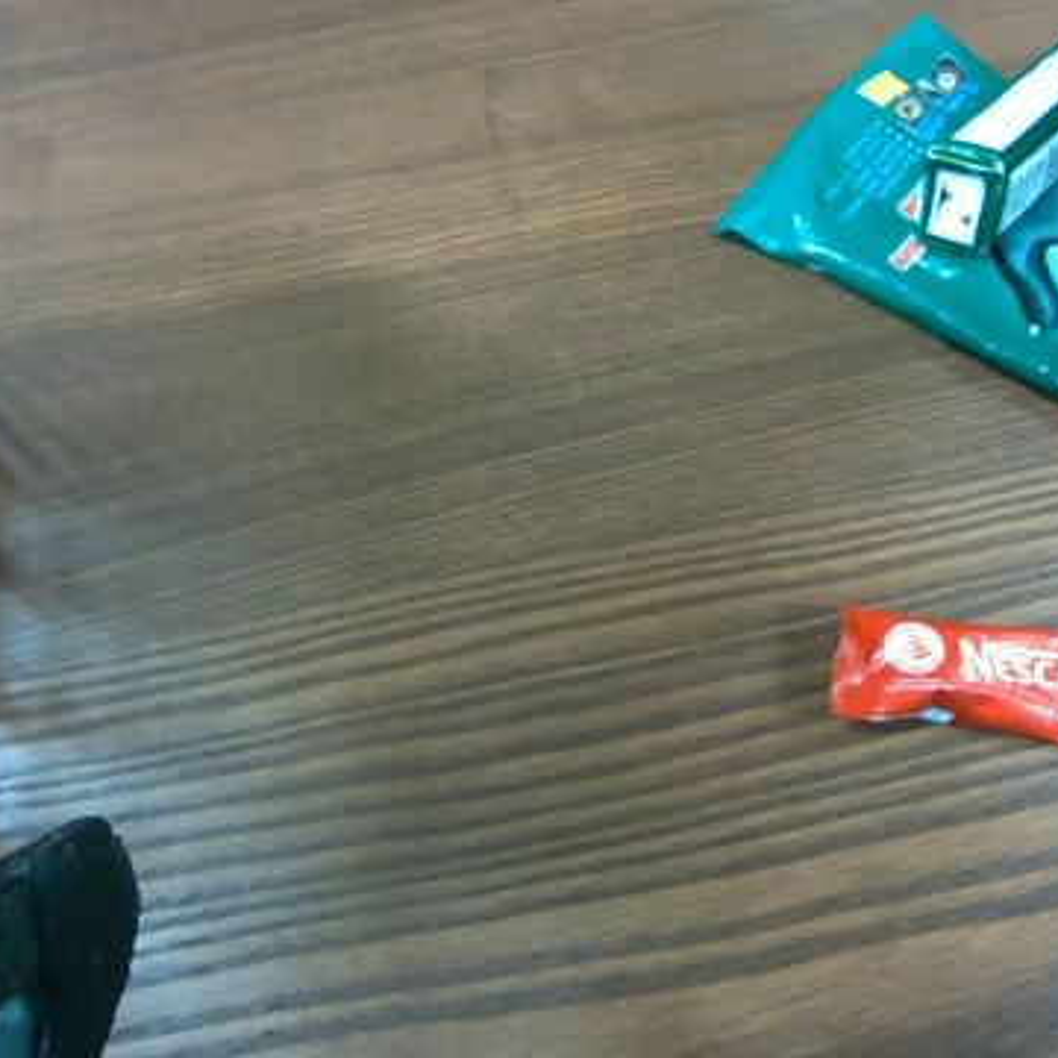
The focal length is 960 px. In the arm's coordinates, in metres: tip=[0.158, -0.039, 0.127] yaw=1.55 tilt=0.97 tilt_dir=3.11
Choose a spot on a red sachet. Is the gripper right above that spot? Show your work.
Red sachet: pixel (1027, 680)
Spot straight below the gripper: (611, 979)
Offset right in the image ≈ 0.107 m
Offset up in the image ≈ 0.071 m
Image right, in the arm's axes = (cos(yaw), sin(yaw)) = (cos(1.55), sin(1.55)) = (0.021, 1.000)
Image up, in the arm's axes = (-sin(yaw), cos(yaw)) = (-1.000, 0.021)
Move = offset right · image right + offset up · image up = 0.107 · (0.021, 1.000) + 0.071 · (-1.000, 0.021) = (-0.069, 0.108) m
Target = tip + move = (0.158, -0.039) + (-0.069, 0.108) = (0.089, 0.069) m
Distance to move = √((-0.069)² + 0.108²) = 0.128 m
Lined up (within 0.02 m)? 0.128 ≥ 0.02, so no
